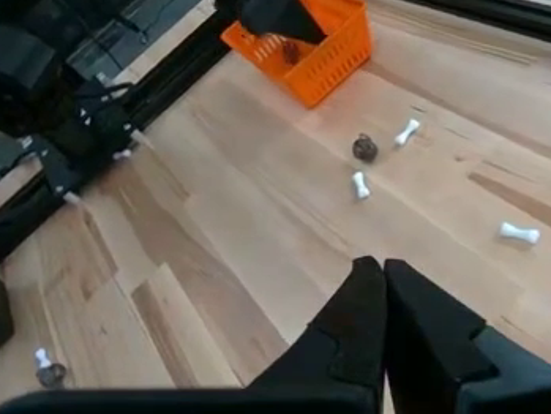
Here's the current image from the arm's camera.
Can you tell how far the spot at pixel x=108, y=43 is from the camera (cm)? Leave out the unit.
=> 328.9
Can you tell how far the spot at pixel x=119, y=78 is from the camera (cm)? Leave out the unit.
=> 79.1
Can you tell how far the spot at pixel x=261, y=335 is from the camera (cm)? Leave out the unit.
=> 38.9
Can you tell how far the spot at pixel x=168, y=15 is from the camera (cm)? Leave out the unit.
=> 307.1
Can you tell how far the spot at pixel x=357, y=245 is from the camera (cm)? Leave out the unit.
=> 38.6
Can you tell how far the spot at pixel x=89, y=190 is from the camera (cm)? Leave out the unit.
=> 64.9
